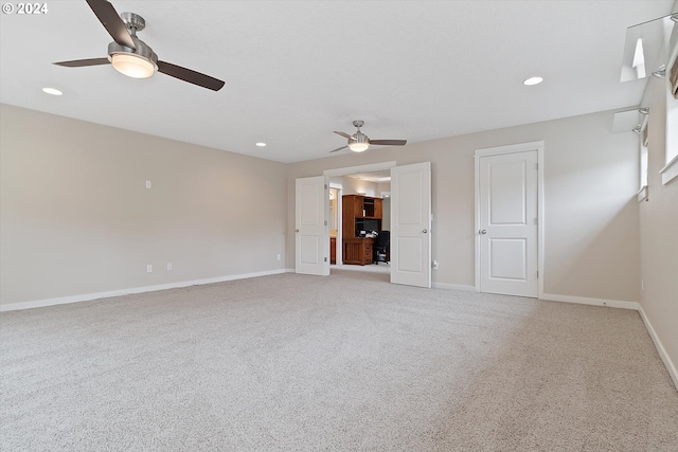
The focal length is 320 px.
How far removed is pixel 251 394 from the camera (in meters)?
1.93

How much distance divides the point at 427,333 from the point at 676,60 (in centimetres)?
263

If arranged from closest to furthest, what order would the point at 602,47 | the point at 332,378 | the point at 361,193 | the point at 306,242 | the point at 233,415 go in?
1. the point at 233,415
2. the point at 332,378
3. the point at 602,47
4. the point at 306,242
5. the point at 361,193

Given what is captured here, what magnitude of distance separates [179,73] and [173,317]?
260 cm

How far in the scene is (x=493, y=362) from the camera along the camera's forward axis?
2396 mm

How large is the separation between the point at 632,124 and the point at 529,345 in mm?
3235

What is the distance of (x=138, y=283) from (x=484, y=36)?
5676mm

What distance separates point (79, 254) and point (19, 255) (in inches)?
24.3

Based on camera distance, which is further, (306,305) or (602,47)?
(306,305)

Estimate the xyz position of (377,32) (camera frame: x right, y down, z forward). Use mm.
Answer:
(306, -1534, 2537)

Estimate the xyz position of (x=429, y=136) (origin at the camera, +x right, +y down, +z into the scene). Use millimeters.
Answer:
(1520, -1512, 5383)

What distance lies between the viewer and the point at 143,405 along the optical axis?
181 centimetres

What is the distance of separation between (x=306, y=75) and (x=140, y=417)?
3062mm

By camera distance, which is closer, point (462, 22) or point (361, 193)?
point (462, 22)

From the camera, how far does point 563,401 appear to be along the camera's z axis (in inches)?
73.2

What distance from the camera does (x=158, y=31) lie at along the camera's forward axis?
2.54 m

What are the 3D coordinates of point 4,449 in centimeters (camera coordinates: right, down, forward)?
(-152, 101, 146)

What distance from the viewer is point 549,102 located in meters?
3.91

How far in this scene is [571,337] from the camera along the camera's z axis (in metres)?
2.97

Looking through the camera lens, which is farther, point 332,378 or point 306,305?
point 306,305

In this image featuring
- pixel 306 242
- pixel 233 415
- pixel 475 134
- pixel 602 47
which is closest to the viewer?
pixel 233 415

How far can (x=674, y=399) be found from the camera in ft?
6.18

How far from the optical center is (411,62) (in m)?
3.01
